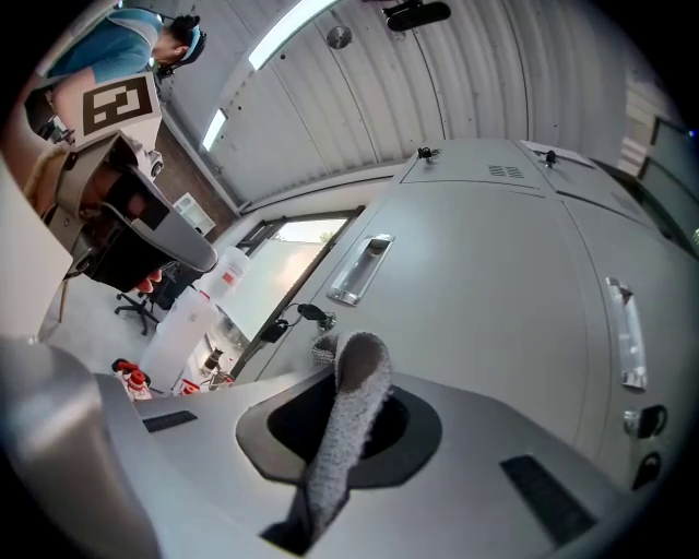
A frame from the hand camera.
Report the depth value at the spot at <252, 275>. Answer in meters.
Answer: 2.026
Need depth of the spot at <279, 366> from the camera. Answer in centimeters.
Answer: 14.5
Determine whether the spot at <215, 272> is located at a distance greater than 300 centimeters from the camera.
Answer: no
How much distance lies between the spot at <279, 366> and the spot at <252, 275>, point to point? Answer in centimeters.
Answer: 224.5
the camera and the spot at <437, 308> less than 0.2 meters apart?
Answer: yes
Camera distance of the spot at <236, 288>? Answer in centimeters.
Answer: 122.8
